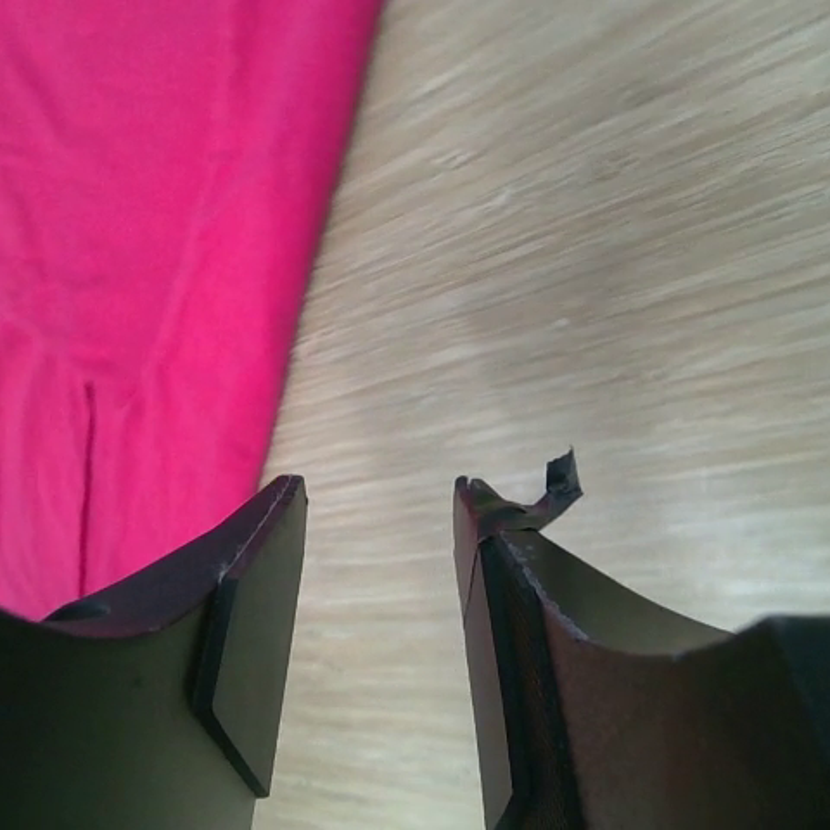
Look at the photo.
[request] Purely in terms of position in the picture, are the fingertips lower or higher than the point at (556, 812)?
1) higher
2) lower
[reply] 1
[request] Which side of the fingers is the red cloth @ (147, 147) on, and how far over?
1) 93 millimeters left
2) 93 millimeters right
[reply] 1
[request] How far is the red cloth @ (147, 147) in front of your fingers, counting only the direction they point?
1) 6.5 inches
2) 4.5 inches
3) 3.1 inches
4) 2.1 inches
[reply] 1
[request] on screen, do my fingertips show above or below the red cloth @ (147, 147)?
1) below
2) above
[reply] 1
